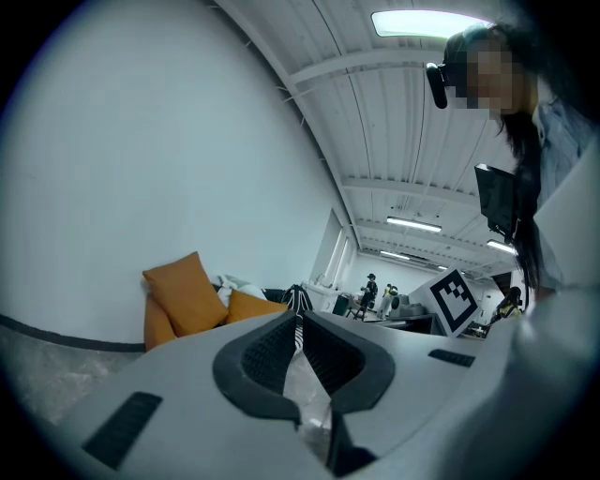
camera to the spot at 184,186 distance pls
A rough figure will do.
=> 0.7 m
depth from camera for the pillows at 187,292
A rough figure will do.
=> 0.7 m
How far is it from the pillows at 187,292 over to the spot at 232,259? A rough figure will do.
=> 0.5 m
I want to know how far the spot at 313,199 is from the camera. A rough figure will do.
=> 2.1 m
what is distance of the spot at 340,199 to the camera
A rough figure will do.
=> 3.1 m
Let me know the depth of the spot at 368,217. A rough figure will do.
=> 3.7 m
